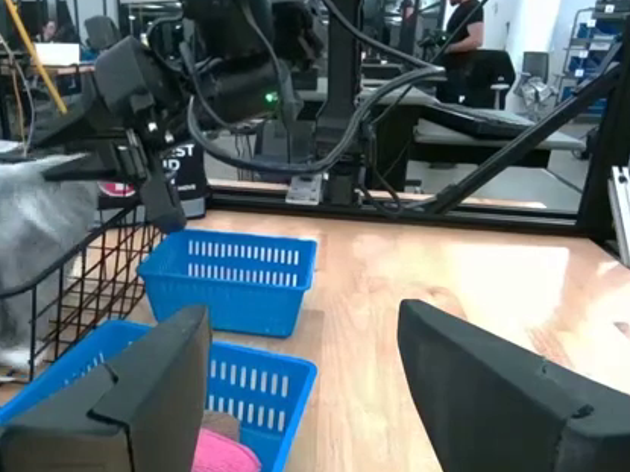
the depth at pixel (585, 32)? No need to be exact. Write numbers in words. Three hundred ninety-six centimetres.
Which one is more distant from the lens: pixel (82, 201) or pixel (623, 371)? Pixel (623, 371).
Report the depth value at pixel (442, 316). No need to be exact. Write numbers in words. Ten centimetres.
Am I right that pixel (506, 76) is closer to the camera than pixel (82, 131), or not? No.
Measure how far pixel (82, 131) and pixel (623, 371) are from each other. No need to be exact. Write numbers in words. Forty-eight centimetres.
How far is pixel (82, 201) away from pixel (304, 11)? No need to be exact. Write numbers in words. Twenty-three centimetres.
